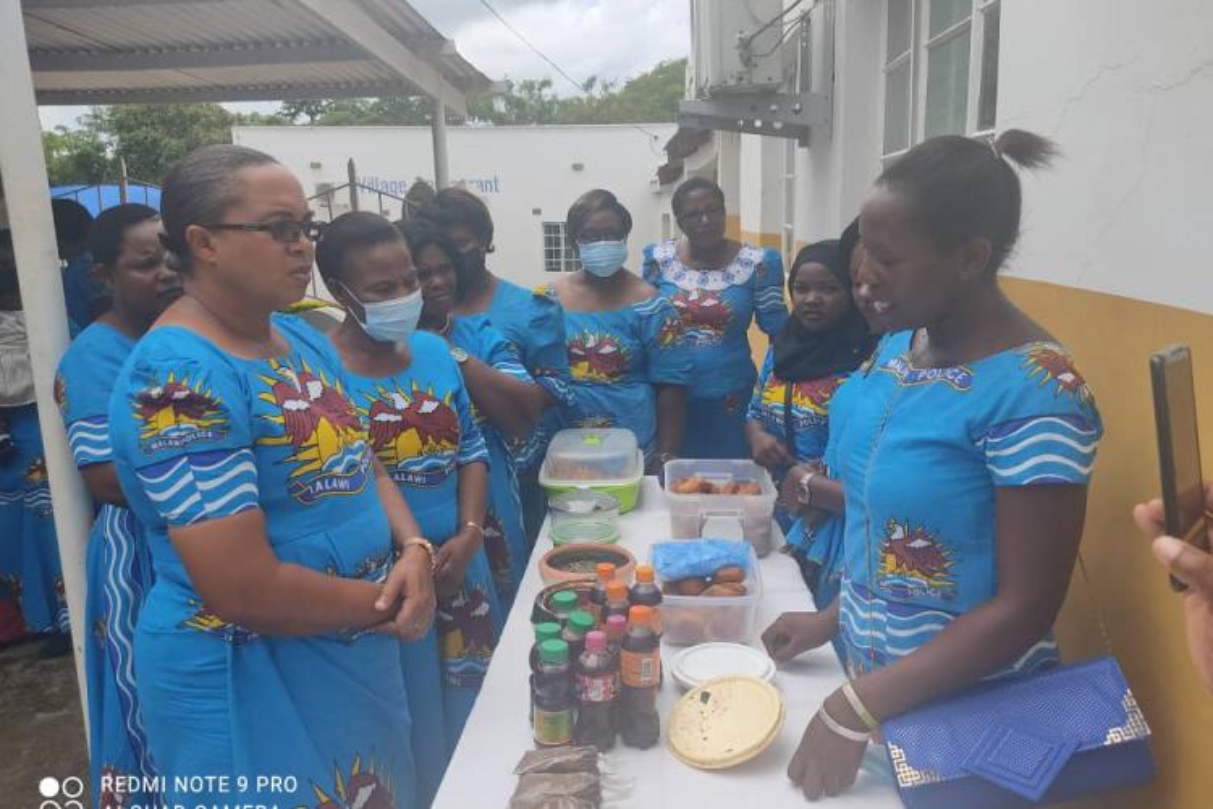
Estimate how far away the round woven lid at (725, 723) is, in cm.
157.3
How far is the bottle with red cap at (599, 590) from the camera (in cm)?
189.8
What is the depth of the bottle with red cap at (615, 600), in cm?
174.5
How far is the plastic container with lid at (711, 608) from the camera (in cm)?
194.4
